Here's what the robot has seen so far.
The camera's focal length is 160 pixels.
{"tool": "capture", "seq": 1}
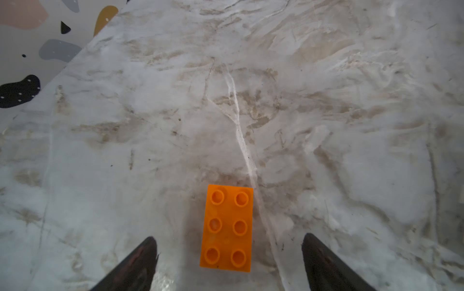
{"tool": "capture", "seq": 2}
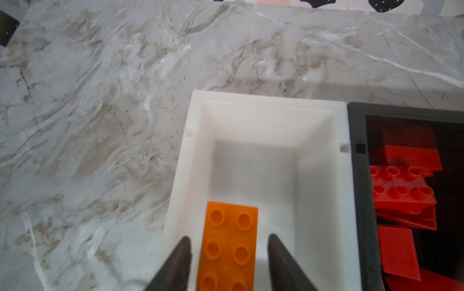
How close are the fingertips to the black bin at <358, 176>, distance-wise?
9.5 centimeters
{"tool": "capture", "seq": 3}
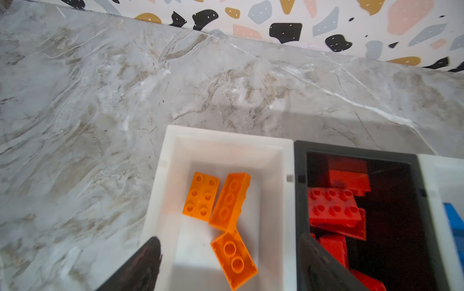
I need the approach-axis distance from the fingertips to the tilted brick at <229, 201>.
7.9 centimeters
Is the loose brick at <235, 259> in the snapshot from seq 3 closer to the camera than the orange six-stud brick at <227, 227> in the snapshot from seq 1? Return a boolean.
false
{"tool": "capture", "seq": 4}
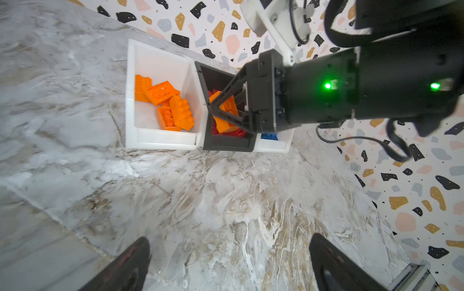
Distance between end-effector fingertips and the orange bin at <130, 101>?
21.9 centimeters
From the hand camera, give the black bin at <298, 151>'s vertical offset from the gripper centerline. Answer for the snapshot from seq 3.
2.2 centimeters up
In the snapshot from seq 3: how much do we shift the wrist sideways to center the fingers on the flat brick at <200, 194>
3.1 centimeters to the left
